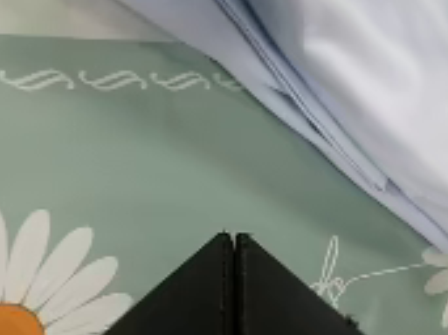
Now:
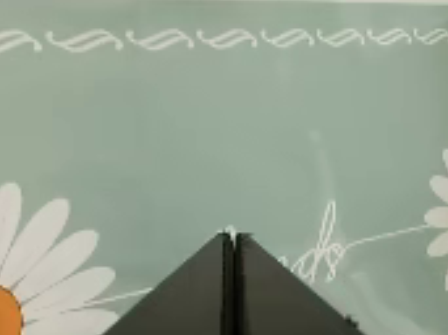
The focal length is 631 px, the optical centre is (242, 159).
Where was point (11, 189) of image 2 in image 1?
[41, 215]
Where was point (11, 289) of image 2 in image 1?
[36, 312]
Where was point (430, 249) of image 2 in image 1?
[428, 287]
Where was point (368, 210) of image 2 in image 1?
[369, 247]
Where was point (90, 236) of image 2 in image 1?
[111, 263]
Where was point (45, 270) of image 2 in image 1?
[68, 294]
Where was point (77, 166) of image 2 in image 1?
[101, 196]
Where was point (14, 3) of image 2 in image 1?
[51, 47]
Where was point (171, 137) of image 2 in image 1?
[188, 172]
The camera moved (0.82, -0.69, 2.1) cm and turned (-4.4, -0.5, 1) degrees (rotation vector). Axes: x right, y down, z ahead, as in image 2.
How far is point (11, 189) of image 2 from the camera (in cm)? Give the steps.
In image 1: (41, 215)
Lens distortion: small
Without the rotation = (41, 215) rotated by (4.4, 0.5, -1) degrees = (48, 170)
Disparity in x = 48 - 11 = 37 px
Pixels from centre = 48 - 242 = -194 px
Depth = (focal length * move right - pixels from centre * move ahead) / disparity = (631 * 0.82 - (-194) * 2.1) / 37 = (517.42 - (-407.4)) / 37 = 924.82 / 37 = 25.0 cm
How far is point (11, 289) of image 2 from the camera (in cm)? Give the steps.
In image 1: (36, 312)
Lens distortion: small
Without the rotation = (36, 312) rotated by (4.4, 0.5, -1) degrees = (47, 265)
Disparity in x = 47 - 11 = 36 px
Pixels from centre = 47 - 242 = -195 px
Depth = (focal length * move right - pixels from centre * move ahead) / disparity = (631 * 0.82 - (-195) * 2.1) / 36 = (517.42 - (-409.5)) / 36 = 926.92 / 36 = 25.7 cm
